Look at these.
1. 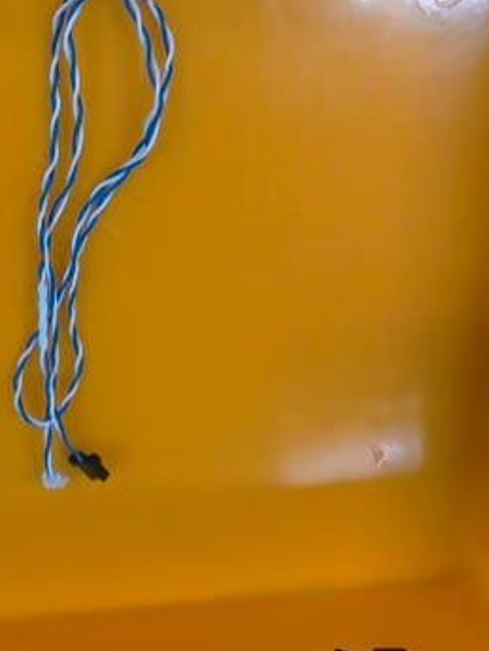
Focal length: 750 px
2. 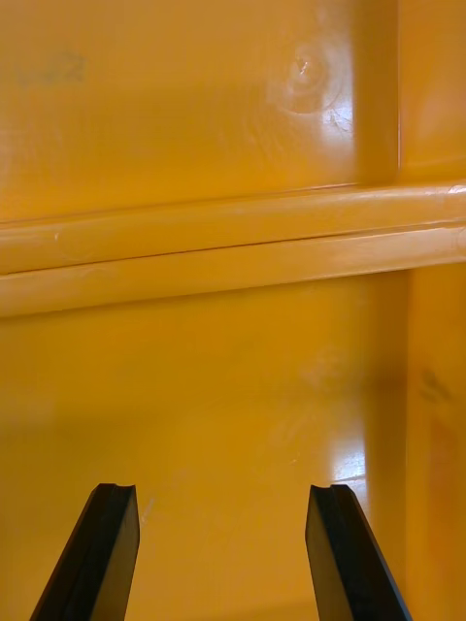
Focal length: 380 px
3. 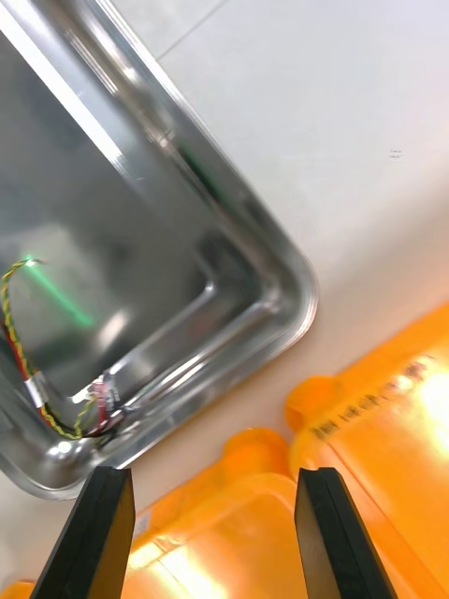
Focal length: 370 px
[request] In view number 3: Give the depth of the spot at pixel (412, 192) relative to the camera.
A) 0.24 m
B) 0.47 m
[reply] A) 0.24 m
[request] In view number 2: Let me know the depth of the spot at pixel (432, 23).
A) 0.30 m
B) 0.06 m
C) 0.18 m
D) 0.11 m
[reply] C) 0.18 m
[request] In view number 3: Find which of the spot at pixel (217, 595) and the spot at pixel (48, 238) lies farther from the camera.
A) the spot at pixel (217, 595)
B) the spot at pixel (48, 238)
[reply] A) the spot at pixel (217, 595)
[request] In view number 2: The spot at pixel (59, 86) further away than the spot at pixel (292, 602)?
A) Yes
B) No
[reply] B) No
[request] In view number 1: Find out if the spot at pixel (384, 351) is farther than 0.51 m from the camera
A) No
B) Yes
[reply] A) No
